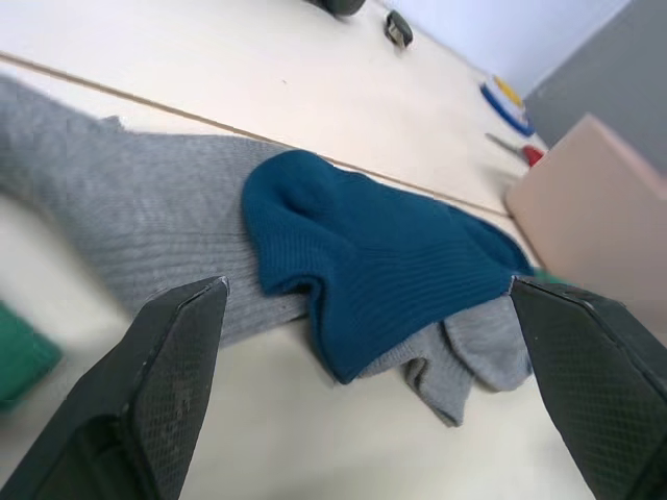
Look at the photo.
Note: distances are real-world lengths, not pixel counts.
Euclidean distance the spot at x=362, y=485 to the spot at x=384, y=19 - 59cm
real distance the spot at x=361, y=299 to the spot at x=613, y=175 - 26cm
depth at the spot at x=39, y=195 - 11cm
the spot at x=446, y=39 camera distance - 67cm
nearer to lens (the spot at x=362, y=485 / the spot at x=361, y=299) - The spot at x=362, y=485
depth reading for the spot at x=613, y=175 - 31cm
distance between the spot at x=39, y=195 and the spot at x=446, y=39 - 70cm
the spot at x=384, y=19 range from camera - 57cm
